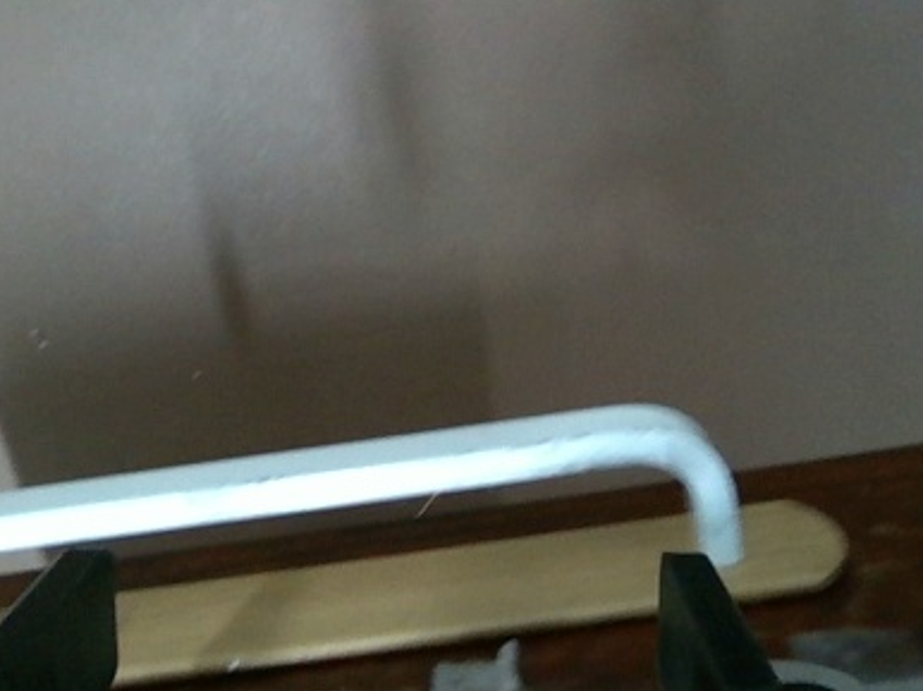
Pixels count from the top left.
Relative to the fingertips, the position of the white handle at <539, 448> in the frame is higher.
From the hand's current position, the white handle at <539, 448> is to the right.
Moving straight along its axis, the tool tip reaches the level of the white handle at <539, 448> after 1.1 centimetres.
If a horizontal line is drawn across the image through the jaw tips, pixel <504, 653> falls below it.
